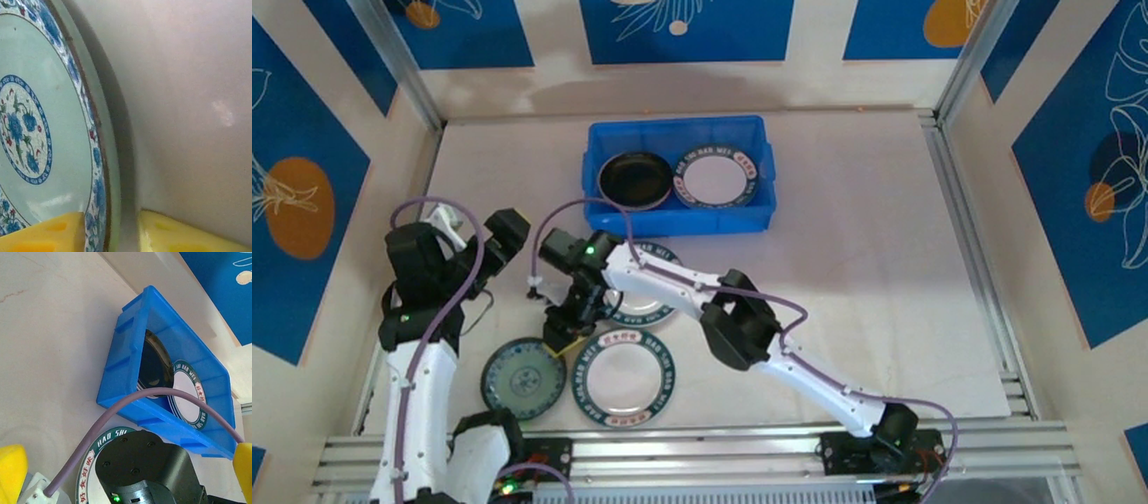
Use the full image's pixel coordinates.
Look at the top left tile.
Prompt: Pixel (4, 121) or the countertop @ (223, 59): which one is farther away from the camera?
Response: pixel (4, 121)

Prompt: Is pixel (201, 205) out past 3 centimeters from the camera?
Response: yes

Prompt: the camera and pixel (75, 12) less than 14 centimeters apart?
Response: yes

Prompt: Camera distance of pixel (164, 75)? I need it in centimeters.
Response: roughly 7.1 centimeters

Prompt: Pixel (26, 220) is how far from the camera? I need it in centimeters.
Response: roughly 14.5 centimeters

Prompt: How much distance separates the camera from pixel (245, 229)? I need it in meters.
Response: roughly 0.066 meters

